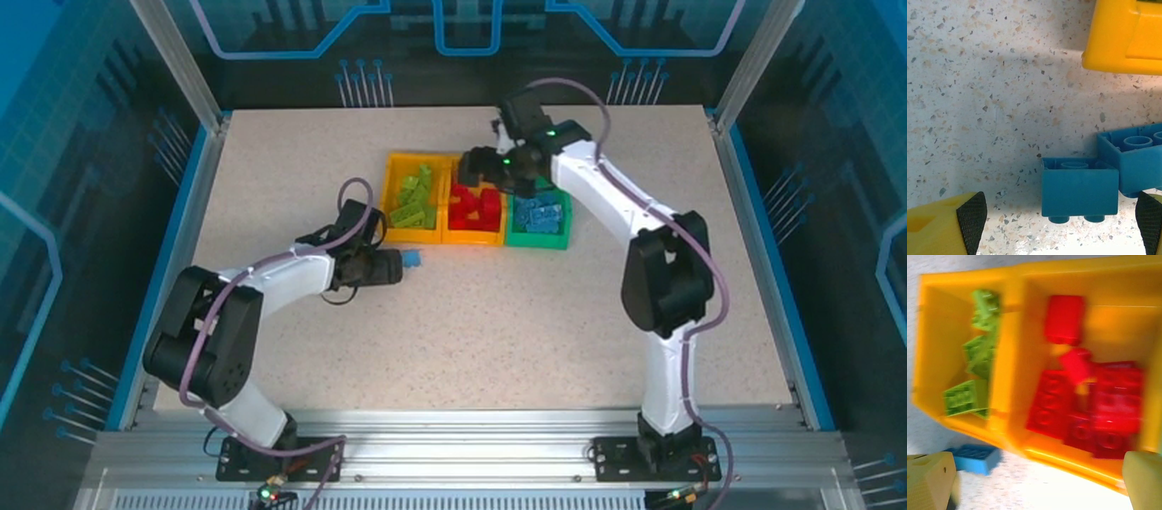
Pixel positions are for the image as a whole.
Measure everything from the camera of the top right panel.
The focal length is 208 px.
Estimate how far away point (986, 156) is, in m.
0.111
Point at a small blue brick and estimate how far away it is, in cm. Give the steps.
Pixel: (1080, 193)
Endpoints: (1041, 188), (1118, 188)
Apparent size = 1118 − 1041 = 77 px
Actual size ≈ 3.2 cm
Distance from the camera = focal length × actual size ÷ apparent size = 208 × 3.2 ÷ 77 = 8.6 cm
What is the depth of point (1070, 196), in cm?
8.4
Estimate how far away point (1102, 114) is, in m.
0.117
